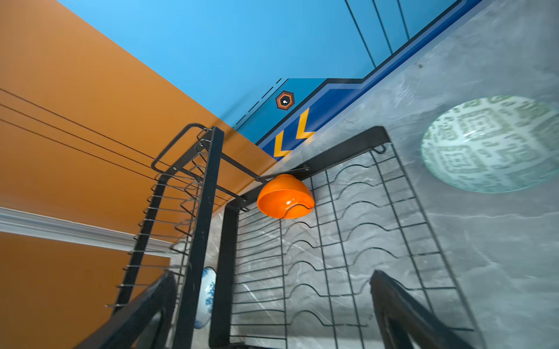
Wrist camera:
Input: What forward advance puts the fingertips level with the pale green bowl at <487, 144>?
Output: 18.2 centimetres
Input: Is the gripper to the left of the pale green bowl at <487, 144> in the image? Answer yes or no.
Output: yes
